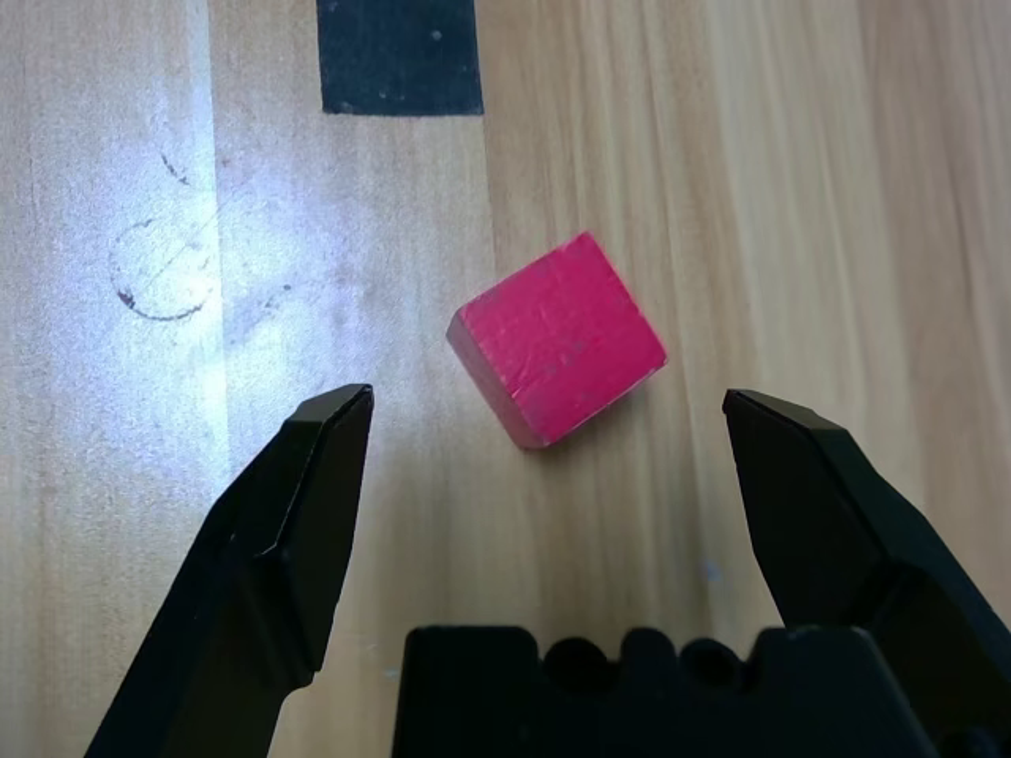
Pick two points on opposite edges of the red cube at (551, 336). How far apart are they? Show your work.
Actual span: about 4.0 cm
Opposite edges: (512, 275), (600, 412)
Span in pixels = sqrt((600 - 512)^2 + (412 - 275)^2) = 163 px
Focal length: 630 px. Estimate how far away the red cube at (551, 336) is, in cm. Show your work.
Distance = focal length * actual span / span in pixels = 630 * 4.0 / 163 = 15.5 cm
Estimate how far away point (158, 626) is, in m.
0.07
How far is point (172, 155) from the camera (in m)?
0.18
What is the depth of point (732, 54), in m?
0.21
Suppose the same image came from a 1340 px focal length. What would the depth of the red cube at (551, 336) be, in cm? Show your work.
Distance = focal length * actual span / span in pixels = 1340 * 4.0 / 163 = 32.9 cm
